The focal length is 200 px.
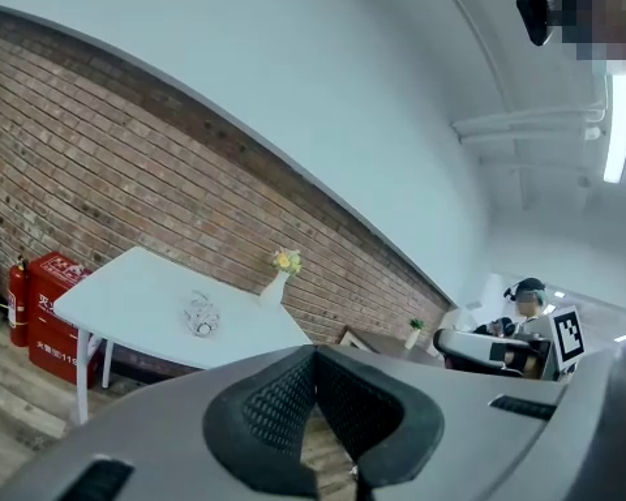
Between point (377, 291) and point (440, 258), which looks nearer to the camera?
point (377, 291)

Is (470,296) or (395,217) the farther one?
(470,296)

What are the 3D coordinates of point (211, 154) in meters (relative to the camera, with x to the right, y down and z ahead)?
(-0.459, -0.437, 0.786)

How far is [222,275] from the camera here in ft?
3.02

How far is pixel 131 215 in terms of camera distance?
66.4 cm

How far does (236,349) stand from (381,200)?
1.08 m

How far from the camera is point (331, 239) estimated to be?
1199 millimetres

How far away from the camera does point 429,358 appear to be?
1.68 metres

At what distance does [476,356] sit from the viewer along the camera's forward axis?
0.510 feet

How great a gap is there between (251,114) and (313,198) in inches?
21.19

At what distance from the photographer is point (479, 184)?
193.7 centimetres

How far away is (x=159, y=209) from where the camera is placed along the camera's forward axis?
0.72 metres

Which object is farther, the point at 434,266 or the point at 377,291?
the point at 434,266

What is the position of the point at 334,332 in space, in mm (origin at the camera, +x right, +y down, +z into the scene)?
(158, 599, 1377)

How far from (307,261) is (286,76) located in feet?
3.16

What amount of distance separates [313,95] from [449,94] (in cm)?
155.3

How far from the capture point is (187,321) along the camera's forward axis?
1.475 feet

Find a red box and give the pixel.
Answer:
(52, 308)
